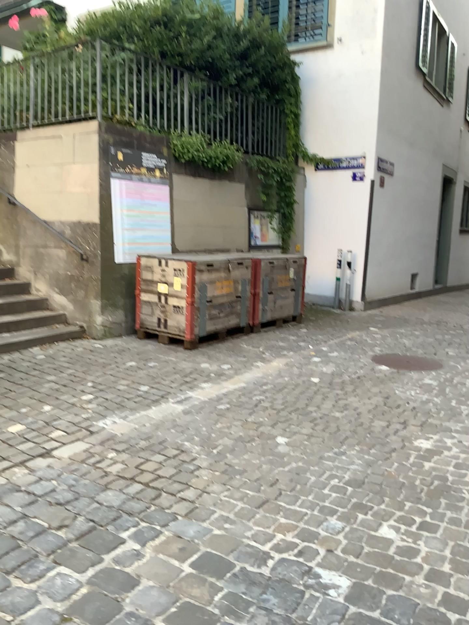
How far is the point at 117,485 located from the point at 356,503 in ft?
3.77

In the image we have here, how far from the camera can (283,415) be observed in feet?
11.7

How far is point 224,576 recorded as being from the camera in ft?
6.21

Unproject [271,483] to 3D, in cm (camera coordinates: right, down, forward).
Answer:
(19, 88, 258)

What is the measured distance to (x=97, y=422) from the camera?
11.1 ft

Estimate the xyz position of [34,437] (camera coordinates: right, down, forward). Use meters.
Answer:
(-1.20, 0.79, 3.12)

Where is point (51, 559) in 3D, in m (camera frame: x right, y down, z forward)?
(-0.70, 0.97, 1.99)

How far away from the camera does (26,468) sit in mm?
2729

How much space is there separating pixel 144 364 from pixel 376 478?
8.69 ft

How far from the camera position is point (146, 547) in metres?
2.06

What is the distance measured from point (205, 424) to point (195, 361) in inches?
63.9

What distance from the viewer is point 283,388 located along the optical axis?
416 centimetres

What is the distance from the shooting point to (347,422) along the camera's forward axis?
11.2ft

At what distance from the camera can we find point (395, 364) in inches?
192

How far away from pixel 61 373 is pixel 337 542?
2.90m

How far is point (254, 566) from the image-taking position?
1945 millimetres

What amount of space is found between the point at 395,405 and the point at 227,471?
160 centimetres
